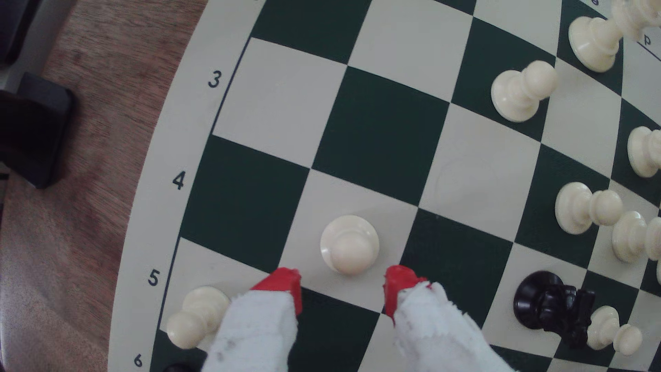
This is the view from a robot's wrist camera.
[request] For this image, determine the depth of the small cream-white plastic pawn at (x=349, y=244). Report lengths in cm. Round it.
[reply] 13 cm
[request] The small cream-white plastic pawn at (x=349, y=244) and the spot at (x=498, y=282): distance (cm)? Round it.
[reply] 5 cm
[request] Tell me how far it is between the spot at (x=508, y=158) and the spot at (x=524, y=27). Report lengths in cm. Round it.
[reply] 5 cm
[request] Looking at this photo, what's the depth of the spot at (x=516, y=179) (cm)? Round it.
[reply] 14 cm
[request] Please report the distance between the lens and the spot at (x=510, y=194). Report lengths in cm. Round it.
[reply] 14 cm
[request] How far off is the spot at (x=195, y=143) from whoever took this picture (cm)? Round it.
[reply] 14 cm
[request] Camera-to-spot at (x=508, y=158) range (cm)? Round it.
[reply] 14 cm
